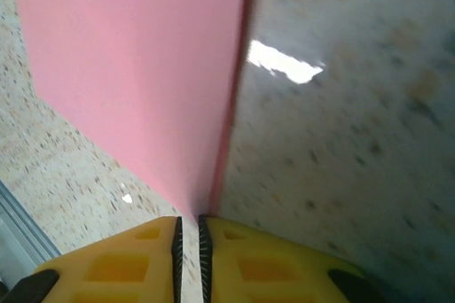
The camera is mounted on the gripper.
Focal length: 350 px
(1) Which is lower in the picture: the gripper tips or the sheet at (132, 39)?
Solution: the gripper tips
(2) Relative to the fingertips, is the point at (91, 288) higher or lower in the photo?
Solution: lower
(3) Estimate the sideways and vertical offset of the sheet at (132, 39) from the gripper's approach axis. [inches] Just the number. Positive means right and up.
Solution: (-0.6, 1.9)
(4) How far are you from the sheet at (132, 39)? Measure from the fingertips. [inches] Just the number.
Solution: 2.1
